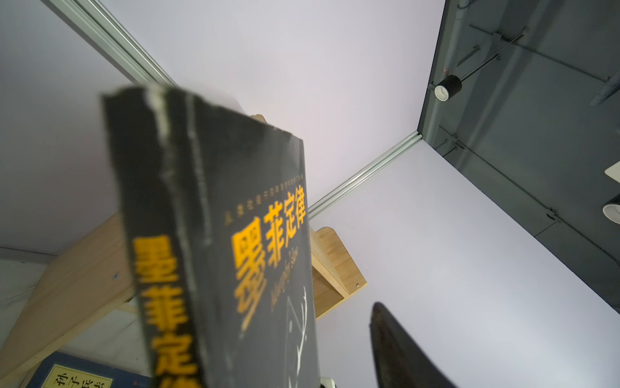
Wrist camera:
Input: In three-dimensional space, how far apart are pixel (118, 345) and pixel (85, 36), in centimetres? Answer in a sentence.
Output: The Euclidean distance from pixel (118, 345) to pixel (85, 36) measures 50.9 centimetres.
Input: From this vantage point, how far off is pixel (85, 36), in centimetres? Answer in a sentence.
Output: The distance from the camera to pixel (85, 36) is 25.2 centimetres.
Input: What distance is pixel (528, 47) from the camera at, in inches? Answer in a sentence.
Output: Measured from the camera, pixel (528, 47) is 81.2 inches away.
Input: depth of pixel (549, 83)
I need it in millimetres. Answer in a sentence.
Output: From the viewpoint of this photo, pixel (549, 83) is 2070 millimetres away.
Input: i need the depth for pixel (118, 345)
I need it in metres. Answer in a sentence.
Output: The distance between the lens and pixel (118, 345) is 0.438 metres.
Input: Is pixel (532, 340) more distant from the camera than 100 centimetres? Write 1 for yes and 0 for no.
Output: 0
